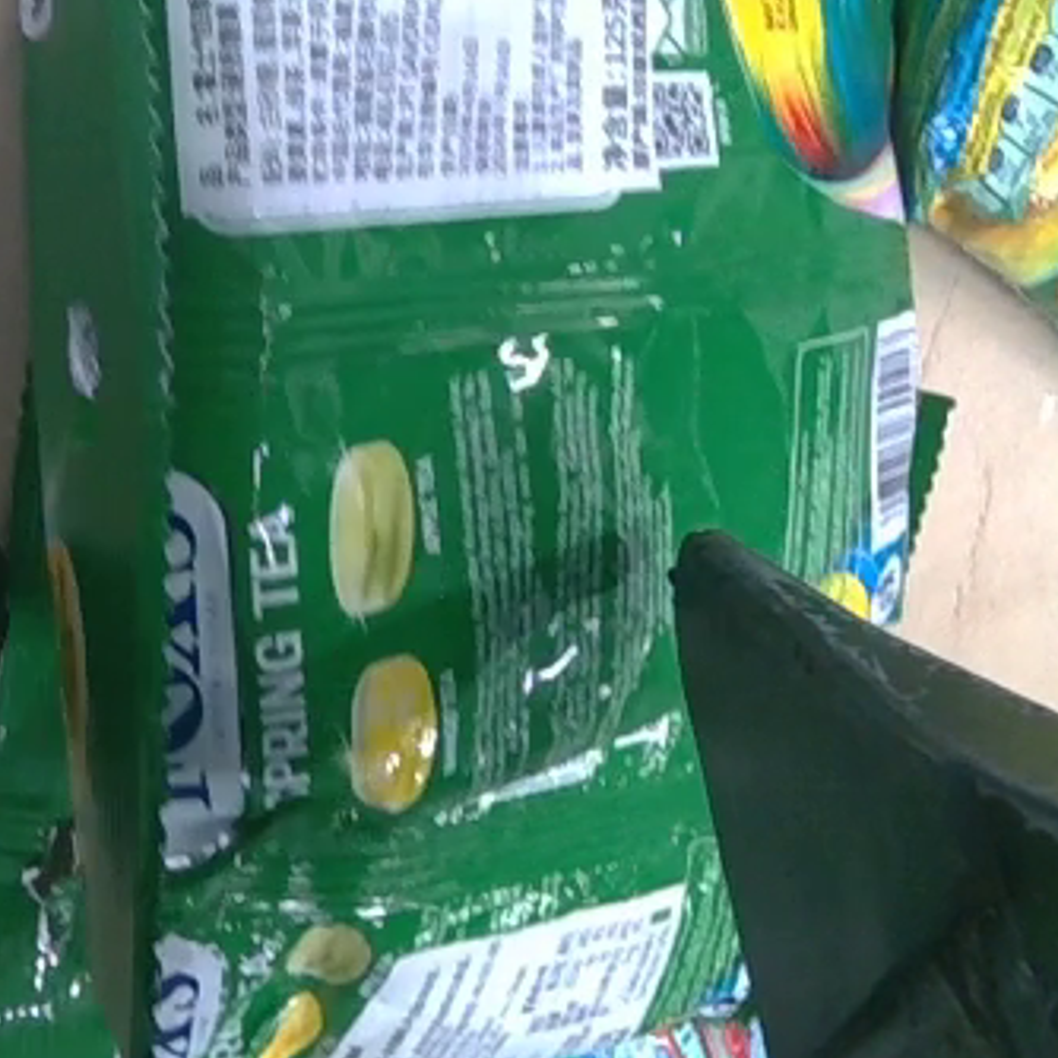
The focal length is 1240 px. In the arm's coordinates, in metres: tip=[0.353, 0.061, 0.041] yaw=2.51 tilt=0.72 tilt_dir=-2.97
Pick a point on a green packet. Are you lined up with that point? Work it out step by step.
Green packet: pixel (457, 283)
Where the gripper would land if lowered straight down: (337, 563)
Offset right in the picture ≈ 0.011 m
Offset up in the picture ≈ 0.035 m
Picture right, in the arm's axes = (cos(yaw), sin(yaw)) = (cos(2.51), sin(2.51)) = (-0.807, 0.590)
Picture up, in the arm's axes = (-sin(yaw), cos(yaw)) = (-0.590, -0.807)
Move = offset right × picture right + offset up × picture up = 0.011 × (-0.807, 0.590) + 0.035 × (-0.590, -0.807) = (-0.030, -0.022) m
New position = tip + move = (0.353, 0.061) + (-0.030, -0.022) = (0.323, 0.039) m
Length of the move = √((-0.030)² + (-0.022)²) = 0.037 m
Lined up (within 0.02 m)? 0.037 ≥ 0.02, so no
